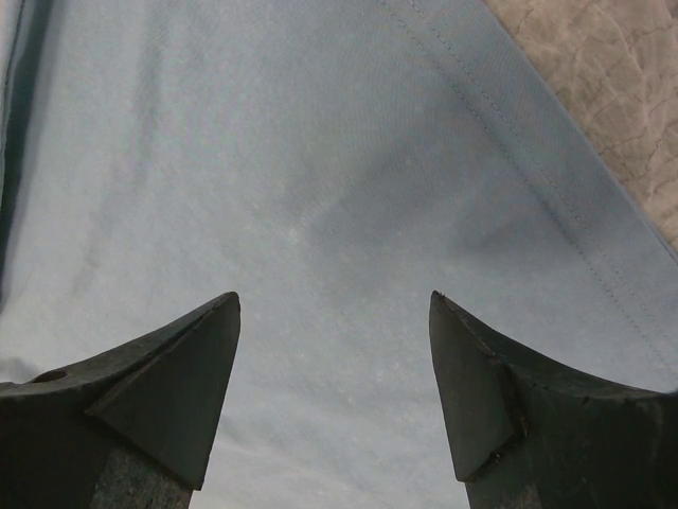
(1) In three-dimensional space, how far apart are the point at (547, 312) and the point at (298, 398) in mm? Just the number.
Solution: 130
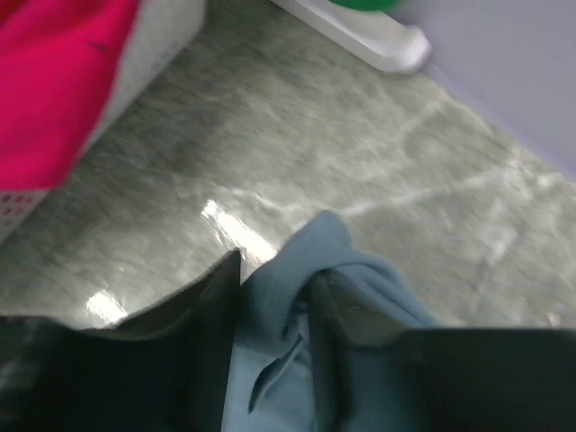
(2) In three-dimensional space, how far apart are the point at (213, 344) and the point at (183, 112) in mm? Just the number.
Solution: 210
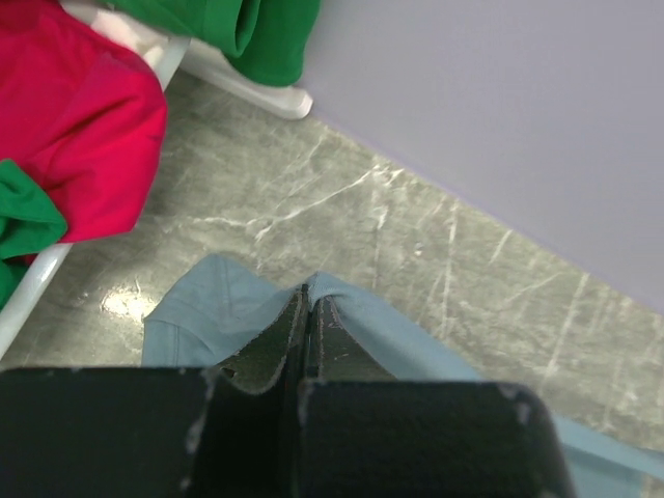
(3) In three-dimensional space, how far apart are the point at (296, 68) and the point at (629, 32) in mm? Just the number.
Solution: 256
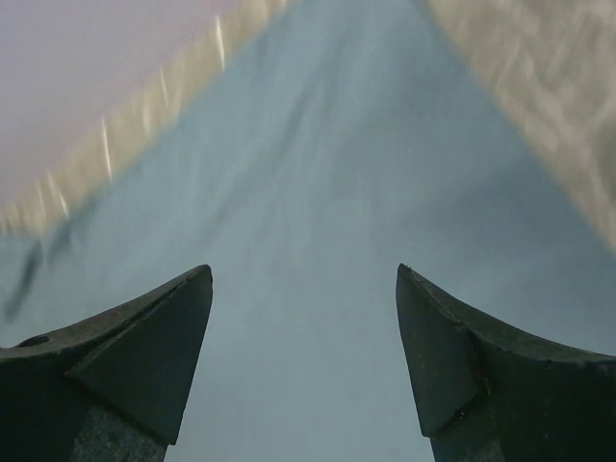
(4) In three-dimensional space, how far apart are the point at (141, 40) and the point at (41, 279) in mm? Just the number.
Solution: 276
